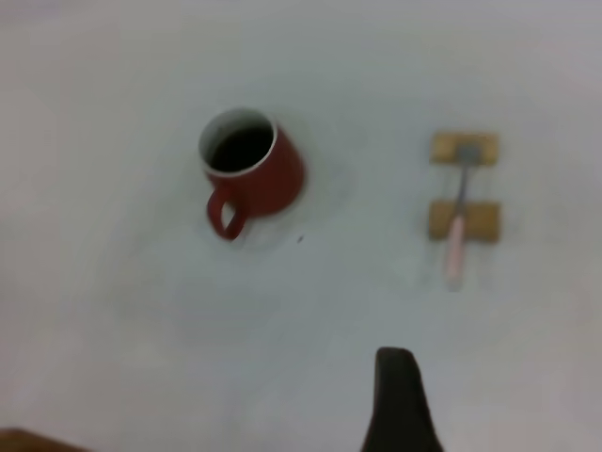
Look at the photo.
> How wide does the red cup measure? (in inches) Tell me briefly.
3.4 in
